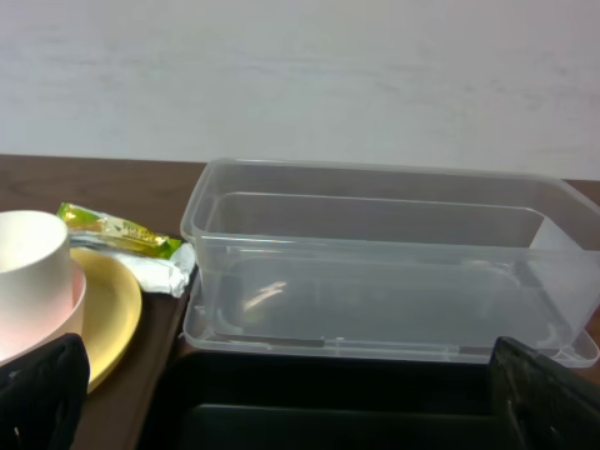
- the point at (x=251, y=263) vs the point at (x=226, y=70) nearer: The point at (x=251, y=263)
- farther of the point at (x=328, y=30) and the point at (x=175, y=328): The point at (x=328, y=30)
- sensor-to-point at (x=195, y=401) distance: 26.9 cm
- further back: the point at (x=461, y=423) or the point at (x=191, y=186): The point at (x=191, y=186)
- distance between the point at (x=328, y=30) and the point at (x=251, y=263): 37.6 cm
